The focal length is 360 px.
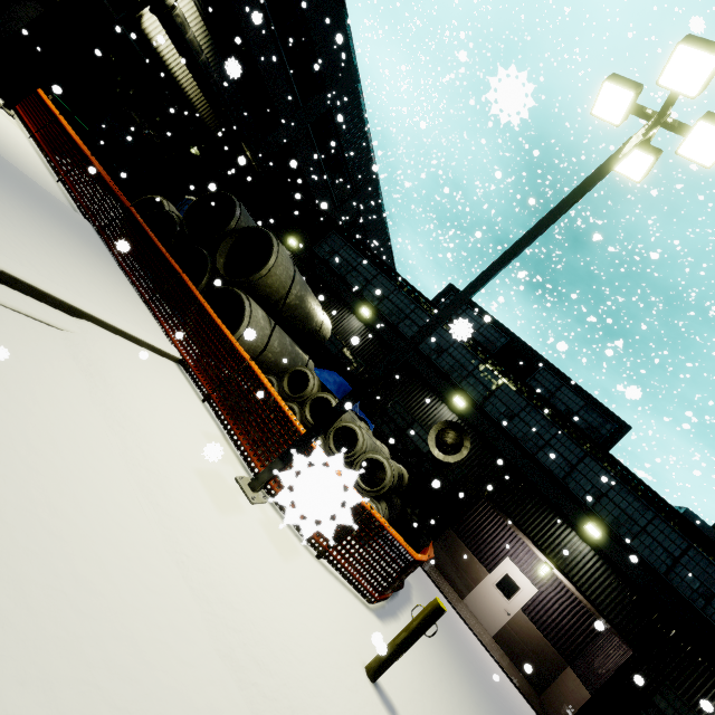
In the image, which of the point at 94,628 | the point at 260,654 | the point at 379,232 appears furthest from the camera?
the point at 379,232

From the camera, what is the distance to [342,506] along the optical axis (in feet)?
20.0

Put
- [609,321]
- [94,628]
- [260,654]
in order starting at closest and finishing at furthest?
[94,628] → [260,654] → [609,321]

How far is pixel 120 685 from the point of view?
2.37 meters

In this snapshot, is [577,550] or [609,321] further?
[577,550]

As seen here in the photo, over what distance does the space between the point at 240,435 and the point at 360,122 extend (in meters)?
24.0

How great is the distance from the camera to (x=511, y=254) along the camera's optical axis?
6219mm

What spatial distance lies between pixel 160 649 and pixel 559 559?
13.6 metres

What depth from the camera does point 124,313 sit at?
263 inches

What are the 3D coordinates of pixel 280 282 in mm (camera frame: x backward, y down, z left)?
(-10680, -2253, 2286)

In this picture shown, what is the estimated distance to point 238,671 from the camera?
319 centimetres

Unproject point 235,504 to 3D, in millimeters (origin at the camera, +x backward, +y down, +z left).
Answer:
(-5121, 2104, 1752)

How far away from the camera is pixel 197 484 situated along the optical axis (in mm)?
4668

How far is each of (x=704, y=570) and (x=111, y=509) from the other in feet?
54.8

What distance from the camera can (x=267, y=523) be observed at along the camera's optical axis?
5516 mm

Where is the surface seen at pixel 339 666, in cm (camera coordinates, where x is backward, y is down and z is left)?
(-430, 371, 22)

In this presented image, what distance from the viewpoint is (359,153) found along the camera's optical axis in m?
25.5

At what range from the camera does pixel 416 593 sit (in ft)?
31.5

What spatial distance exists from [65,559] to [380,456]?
23.3 ft

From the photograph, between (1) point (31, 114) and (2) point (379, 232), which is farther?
(2) point (379, 232)

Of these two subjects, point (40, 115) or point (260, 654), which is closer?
point (260, 654)

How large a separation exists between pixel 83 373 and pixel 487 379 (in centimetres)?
1371

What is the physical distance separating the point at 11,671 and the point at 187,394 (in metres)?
4.97
